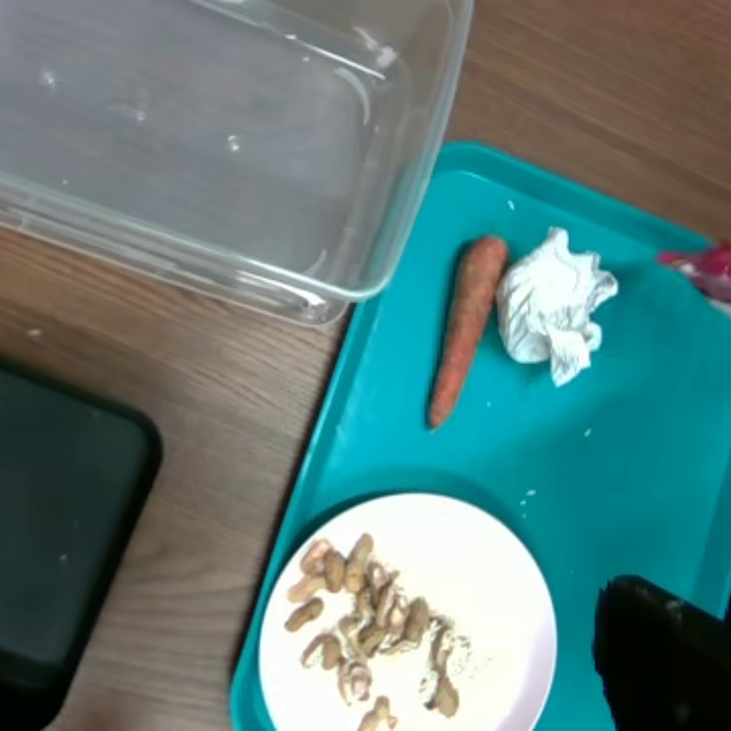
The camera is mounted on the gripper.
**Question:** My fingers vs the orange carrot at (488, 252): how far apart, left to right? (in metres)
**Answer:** 0.127 metres right.

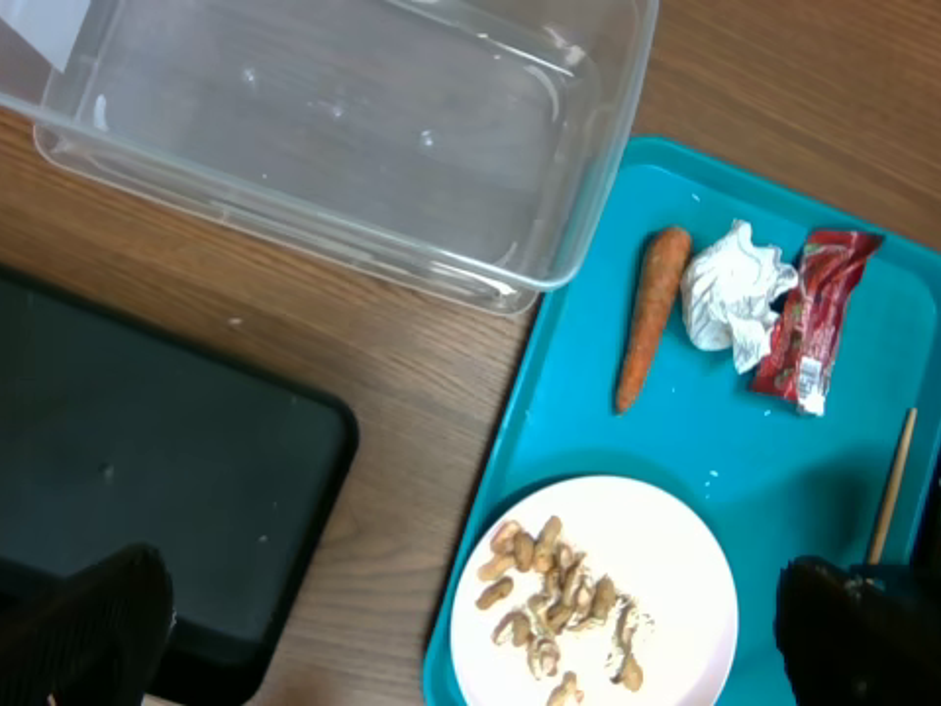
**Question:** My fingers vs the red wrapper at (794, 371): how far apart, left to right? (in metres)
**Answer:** 0.211 metres right.

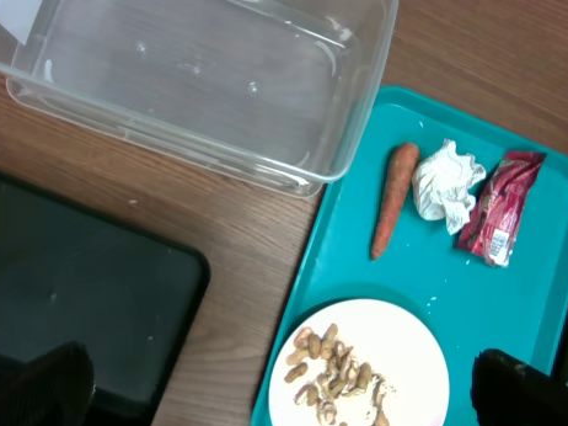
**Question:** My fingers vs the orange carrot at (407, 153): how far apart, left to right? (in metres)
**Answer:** 0.127 metres right.

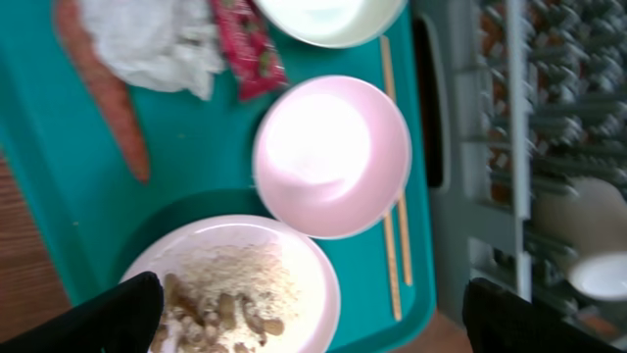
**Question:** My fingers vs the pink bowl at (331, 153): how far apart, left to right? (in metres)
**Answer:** 0.015 metres right.

